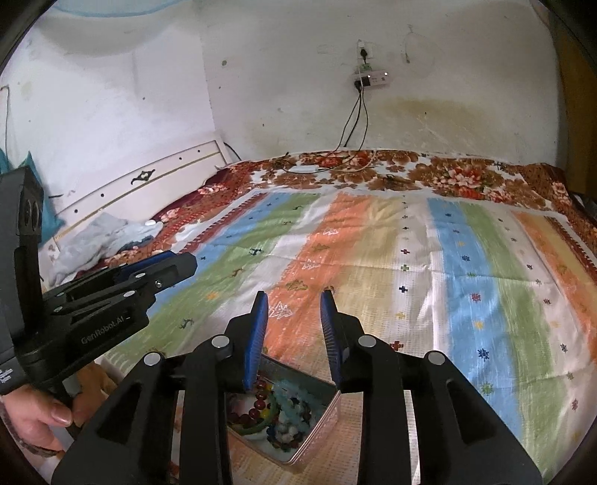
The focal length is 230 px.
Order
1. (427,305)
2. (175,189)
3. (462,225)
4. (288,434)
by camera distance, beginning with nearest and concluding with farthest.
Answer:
(288,434)
(427,305)
(462,225)
(175,189)

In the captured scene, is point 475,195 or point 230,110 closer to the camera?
point 475,195

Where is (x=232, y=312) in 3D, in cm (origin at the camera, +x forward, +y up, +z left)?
(37.5, -11.8, 11.3)

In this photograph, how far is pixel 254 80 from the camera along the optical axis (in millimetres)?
1061

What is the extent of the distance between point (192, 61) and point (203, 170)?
77.8cm

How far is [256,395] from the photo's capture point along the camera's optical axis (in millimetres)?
233

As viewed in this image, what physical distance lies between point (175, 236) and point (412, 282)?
2.319 feet

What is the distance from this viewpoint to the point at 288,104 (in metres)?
1.080

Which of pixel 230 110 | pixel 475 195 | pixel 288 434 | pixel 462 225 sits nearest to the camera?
pixel 288 434

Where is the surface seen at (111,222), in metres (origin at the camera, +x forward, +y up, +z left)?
(0.706, 0.092, 0.762)

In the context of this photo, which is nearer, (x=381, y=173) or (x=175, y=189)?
(x=381, y=173)

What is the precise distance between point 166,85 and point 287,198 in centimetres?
102.0

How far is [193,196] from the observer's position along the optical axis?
1.003 meters

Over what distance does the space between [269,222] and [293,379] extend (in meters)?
0.515

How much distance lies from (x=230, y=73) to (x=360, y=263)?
136.5 centimetres

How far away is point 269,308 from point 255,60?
132.4 cm

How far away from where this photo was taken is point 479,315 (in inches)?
10.82

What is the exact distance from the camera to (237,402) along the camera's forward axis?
22.8cm

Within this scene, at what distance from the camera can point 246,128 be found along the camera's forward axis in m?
1.252

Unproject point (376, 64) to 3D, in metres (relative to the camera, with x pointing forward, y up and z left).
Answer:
(0.784, 0.848, -0.372)

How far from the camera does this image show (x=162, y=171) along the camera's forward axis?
987 mm

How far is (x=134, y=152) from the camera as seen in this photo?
2.784 ft

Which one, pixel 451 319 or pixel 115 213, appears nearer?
pixel 451 319
